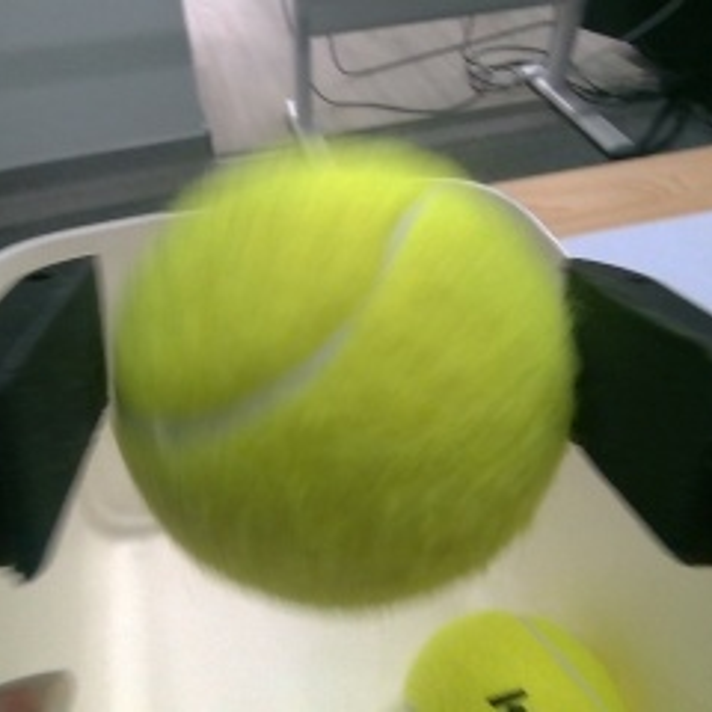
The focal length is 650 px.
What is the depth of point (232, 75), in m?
2.149
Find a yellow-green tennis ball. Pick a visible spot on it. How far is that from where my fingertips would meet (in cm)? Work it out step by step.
Where the fingertips would meet: pixel (315, 328), depth ≈ 10.8 cm
Yellow-green tennis ball: pixel (502, 663), depth ≈ 20.9 cm
Forward = object depth - fingertip depth = 20.9 - 10.8 = 10.1 cm
Right of the fingertips ≈ 6.6 cm
Down from the fingertips ≈ 10.5 cm
Distance = √(forward² + right² + down²) = √(10.1² + 6.6² + 10.5²) = 16.0 cm
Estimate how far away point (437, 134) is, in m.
1.835
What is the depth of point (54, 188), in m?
1.713
